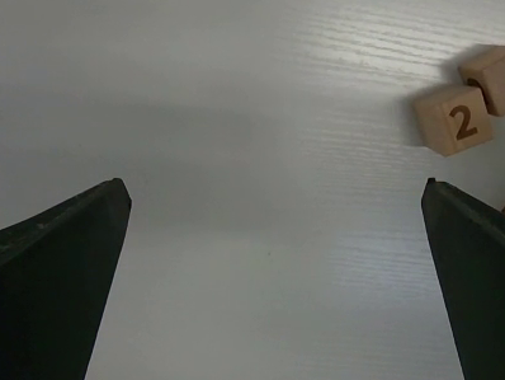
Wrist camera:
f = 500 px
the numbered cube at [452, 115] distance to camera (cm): 26.7
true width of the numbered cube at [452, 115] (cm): 3.8
